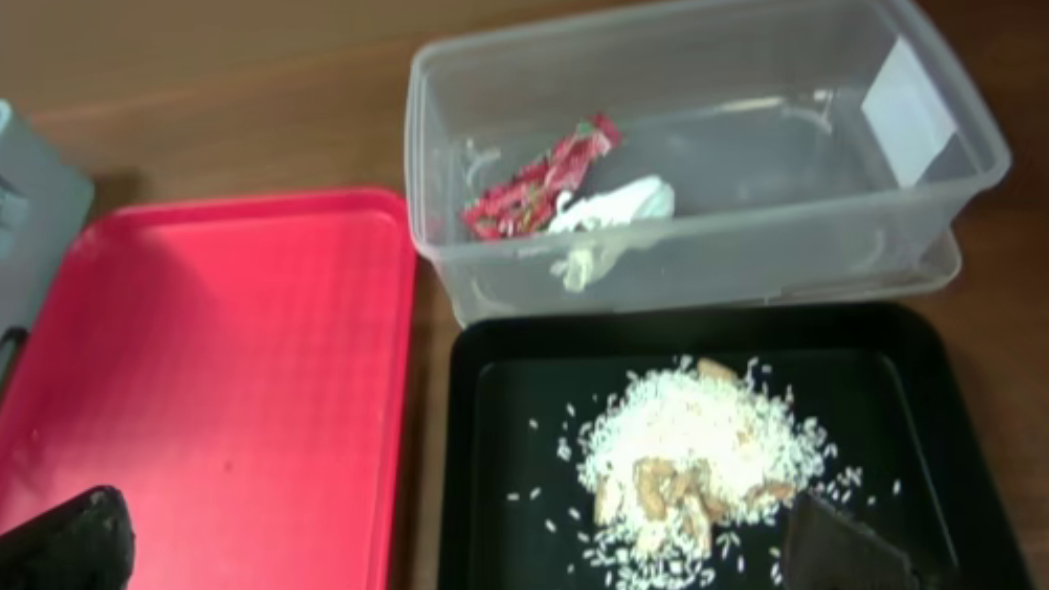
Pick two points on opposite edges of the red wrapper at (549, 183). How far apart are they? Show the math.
Real size ≈ 13.4 cm
Opposite edges: (477, 235), (619, 135)
Size in the image = √((619 - 477)² + (235 - 135)²) = 174 px
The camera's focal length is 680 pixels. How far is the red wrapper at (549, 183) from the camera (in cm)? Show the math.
Distance from the camera = focal length · real size / size in the image = 680 · 13.4 / 174 = 52.4 cm
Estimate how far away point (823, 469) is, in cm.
37.1
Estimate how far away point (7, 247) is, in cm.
51.4
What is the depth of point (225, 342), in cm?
49.3
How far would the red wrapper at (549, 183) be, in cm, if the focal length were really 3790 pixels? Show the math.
Distance from the camera = focal length · real size / size in the image = 3790 · 13.4 / 174 = 291.9 cm
